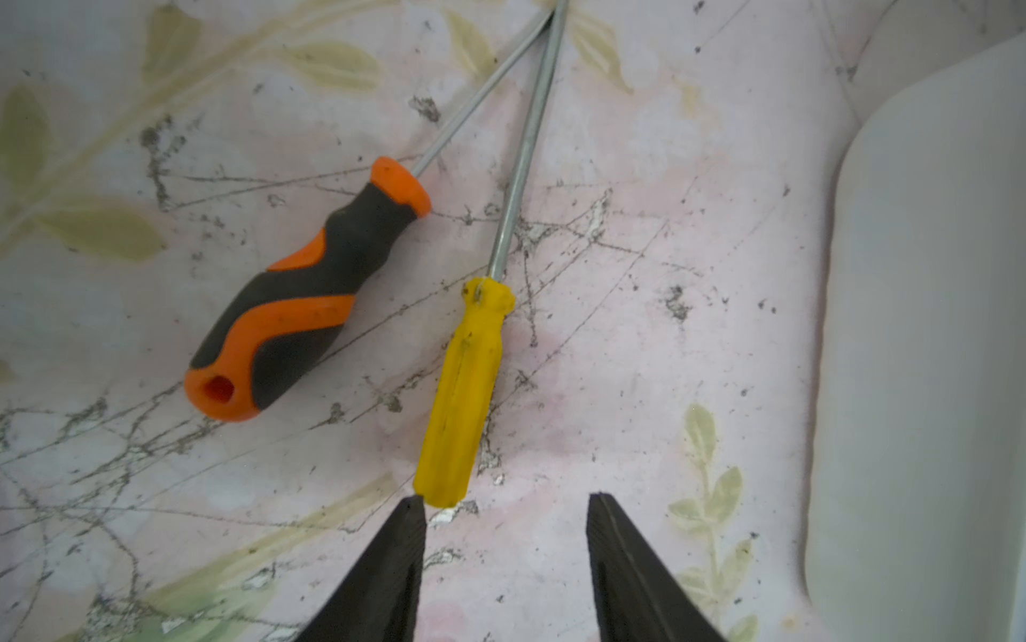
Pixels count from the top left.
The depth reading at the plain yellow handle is 109 mm.
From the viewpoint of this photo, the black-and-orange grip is 92 mm away.
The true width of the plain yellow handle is 17 mm.
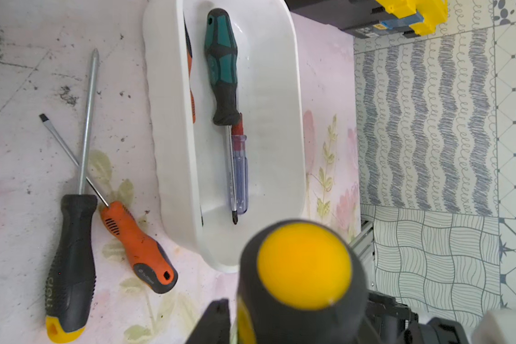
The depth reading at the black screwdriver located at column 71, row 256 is 198 mm.
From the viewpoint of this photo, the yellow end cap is 60 mm away.
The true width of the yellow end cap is 19 mm.
